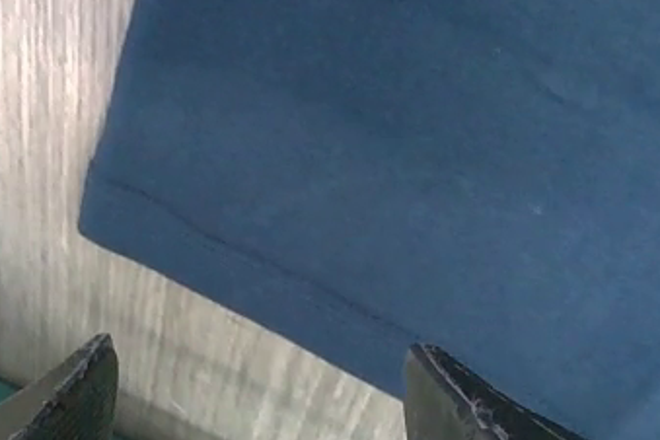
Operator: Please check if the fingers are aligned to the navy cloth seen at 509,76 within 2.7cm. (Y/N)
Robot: N
